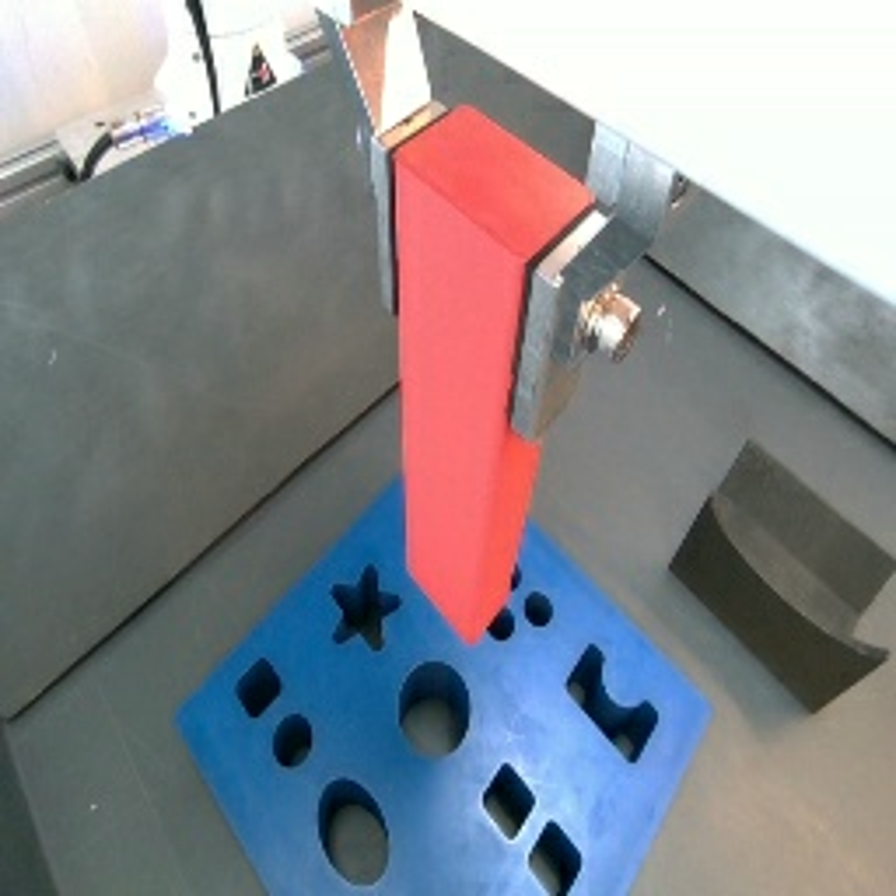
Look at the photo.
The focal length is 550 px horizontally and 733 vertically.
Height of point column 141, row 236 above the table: 13 cm.
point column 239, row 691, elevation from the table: 4 cm.
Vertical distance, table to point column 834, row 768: 0 cm.
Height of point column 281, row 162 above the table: 13 cm.
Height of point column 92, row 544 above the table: 4 cm.
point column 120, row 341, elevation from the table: 10 cm.
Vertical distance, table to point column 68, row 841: 0 cm.
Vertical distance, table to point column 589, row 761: 5 cm.
